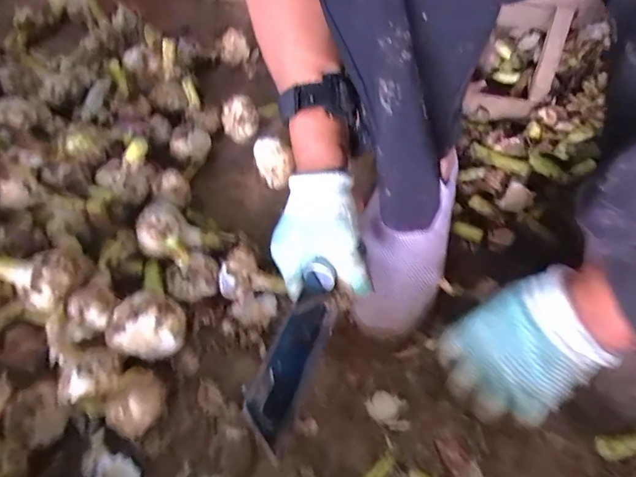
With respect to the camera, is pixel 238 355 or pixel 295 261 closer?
pixel 295 261

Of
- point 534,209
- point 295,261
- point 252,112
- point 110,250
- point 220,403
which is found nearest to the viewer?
point 295,261

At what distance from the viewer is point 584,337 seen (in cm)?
27.8

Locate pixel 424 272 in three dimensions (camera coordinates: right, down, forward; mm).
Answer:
(98, 32, 389)

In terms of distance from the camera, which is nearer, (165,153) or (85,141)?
(85,141)

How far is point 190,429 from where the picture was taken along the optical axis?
35.6 cm

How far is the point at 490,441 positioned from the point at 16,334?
0.398m

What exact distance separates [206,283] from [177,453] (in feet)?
0.492

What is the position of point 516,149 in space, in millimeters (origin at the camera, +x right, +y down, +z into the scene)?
(221, -99, 470)

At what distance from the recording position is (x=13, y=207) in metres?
0.383

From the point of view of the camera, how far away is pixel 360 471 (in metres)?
0.335

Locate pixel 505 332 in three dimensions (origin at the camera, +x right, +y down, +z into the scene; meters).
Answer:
(0.133, 0.067, 0.300)

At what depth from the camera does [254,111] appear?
0.554 metres

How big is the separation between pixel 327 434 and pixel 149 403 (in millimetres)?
150

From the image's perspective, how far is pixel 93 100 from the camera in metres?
0.552

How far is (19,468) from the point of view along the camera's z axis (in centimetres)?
31.5

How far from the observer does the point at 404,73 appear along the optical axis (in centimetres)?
21.5

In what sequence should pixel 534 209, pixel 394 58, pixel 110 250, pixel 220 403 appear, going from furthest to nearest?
pixel 534 209 → pixel 110 250 → pixel 220 403 → pixel 394 58

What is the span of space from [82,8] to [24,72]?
0.411 meters

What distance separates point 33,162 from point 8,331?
17.6 cm

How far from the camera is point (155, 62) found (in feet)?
1.934

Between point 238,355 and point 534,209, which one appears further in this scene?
point 534,209

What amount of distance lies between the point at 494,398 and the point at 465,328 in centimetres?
5.5
